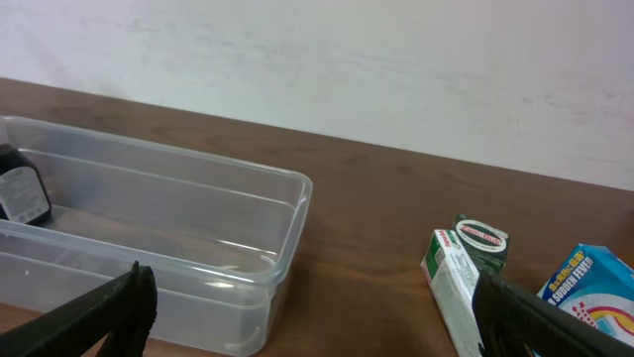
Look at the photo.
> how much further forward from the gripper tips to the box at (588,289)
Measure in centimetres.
roughly 11.4 cm
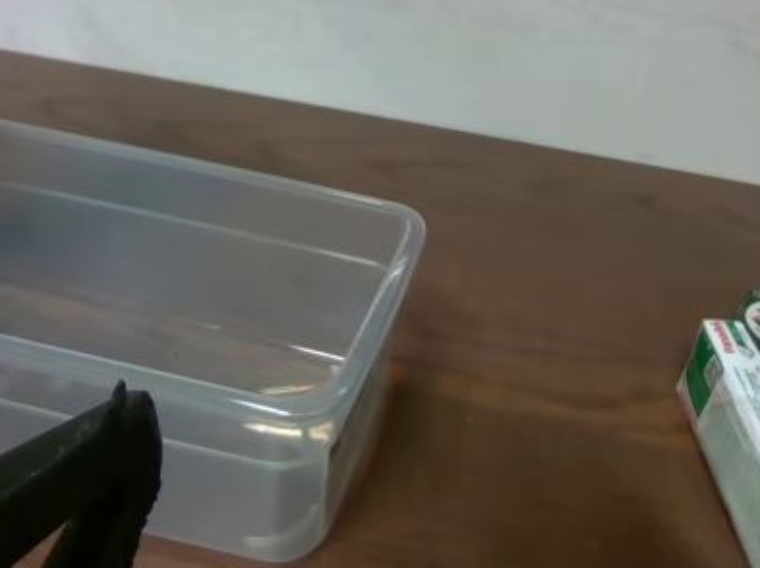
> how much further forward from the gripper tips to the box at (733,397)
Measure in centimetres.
roughly 15.6 cm
